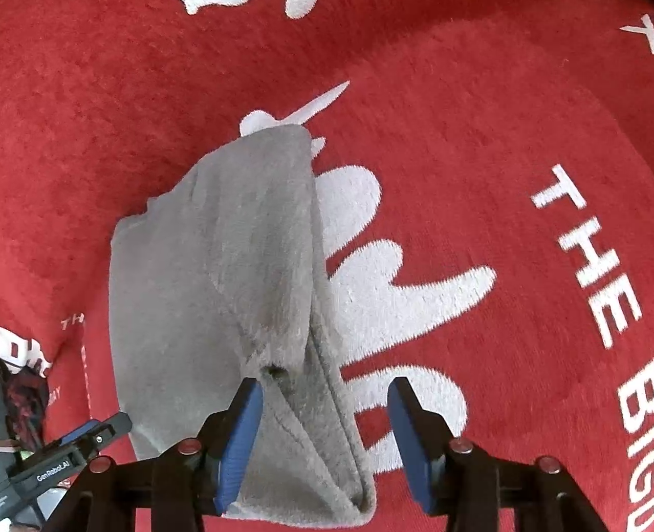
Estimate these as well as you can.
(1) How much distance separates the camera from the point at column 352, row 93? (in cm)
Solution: I'd say 21.8 centimetres.
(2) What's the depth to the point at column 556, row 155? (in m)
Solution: Depth: 0.141 metres.
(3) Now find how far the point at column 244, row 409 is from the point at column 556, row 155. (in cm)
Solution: About 20.5 centimetres apart.
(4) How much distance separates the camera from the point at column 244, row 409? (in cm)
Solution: Looks like 9.6 centimetres.
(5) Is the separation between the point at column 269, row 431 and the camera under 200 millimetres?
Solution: Yes.
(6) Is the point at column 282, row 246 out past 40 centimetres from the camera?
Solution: No.
